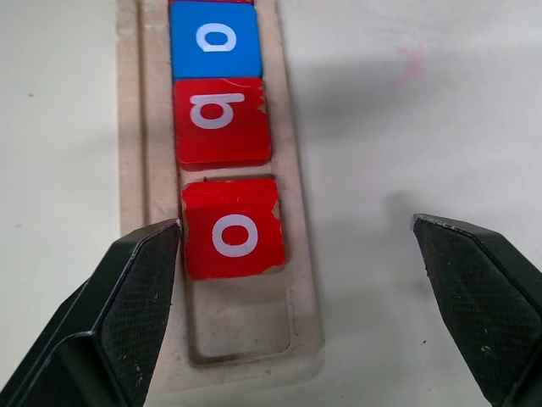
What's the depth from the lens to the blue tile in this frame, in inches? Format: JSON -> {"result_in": 4.9}
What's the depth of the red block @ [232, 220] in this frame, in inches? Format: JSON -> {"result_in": 4.4}
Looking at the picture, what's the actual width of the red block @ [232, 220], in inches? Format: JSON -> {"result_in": 1.2}
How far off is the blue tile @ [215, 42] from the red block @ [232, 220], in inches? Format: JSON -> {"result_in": 2.7}
